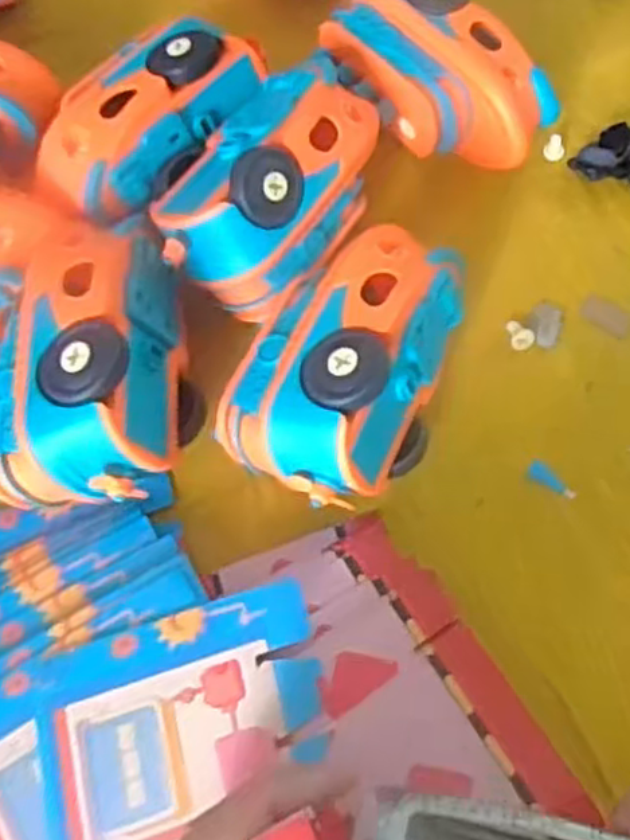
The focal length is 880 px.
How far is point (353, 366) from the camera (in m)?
0.372
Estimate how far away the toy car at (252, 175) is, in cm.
44.8
